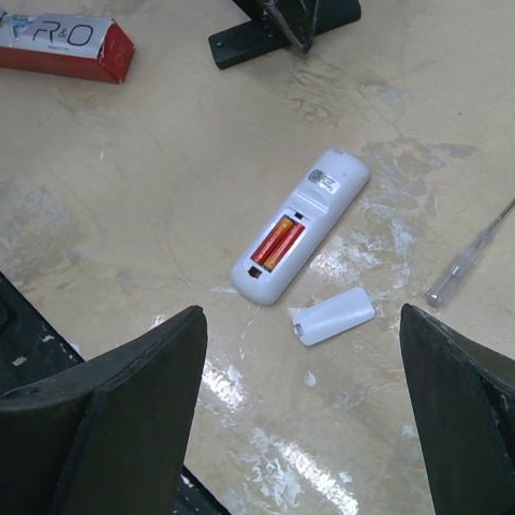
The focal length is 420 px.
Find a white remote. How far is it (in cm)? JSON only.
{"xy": [320, 197], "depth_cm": 33.4}
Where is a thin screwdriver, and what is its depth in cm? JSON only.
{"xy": [480, 244], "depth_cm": 32.3}
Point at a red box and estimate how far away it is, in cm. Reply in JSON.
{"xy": [45, 46], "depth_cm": 40.5}
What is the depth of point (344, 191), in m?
0.34
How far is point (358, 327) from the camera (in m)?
0.32
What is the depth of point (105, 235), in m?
0.38
